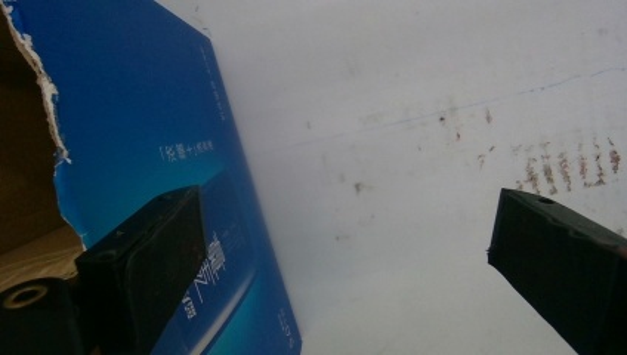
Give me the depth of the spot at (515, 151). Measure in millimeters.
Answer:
Roughly 227 mm from the viewpoint.
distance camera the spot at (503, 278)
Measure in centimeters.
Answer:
Somewhere near 24.7 cm.
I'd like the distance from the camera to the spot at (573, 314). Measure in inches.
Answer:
The spot at (573, 314) sits about 2.6 in away.
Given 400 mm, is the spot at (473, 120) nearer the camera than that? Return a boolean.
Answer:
true
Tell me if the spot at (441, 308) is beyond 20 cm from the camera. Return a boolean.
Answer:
true
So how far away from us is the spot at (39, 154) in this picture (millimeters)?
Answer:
180 mm from the camera.
